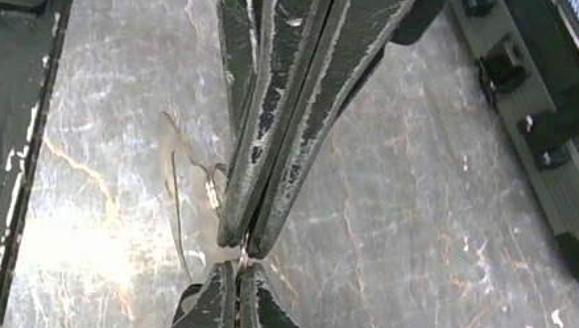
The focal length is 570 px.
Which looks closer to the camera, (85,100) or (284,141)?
(284,141)

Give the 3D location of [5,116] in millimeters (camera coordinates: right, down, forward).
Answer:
(-179, -30, 349)

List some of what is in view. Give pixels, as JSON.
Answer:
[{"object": "thin pale ring", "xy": [213, 189]}]

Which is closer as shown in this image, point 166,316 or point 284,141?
point 284,141

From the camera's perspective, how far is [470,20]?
0.43 meters

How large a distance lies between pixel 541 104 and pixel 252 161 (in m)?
0.32

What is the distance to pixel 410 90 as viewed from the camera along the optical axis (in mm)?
436

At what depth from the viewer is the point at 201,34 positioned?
1.348 ft

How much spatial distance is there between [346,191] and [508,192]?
0.401 feet

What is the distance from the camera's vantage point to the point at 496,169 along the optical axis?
1.395 ft

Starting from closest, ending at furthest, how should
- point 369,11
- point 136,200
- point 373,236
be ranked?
point 369,11 → point 136,200 → point 373,236

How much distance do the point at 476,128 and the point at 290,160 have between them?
1.118 feet

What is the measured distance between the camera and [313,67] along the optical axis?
12.0 centimetres

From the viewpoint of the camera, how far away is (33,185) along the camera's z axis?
0.34 m

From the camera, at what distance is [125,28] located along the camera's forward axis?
0.40 meters

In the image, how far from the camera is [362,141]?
407 mm

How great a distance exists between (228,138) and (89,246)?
11.5 cm

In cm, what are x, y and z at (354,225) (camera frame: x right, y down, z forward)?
(4.2, 4.1, 37.9)
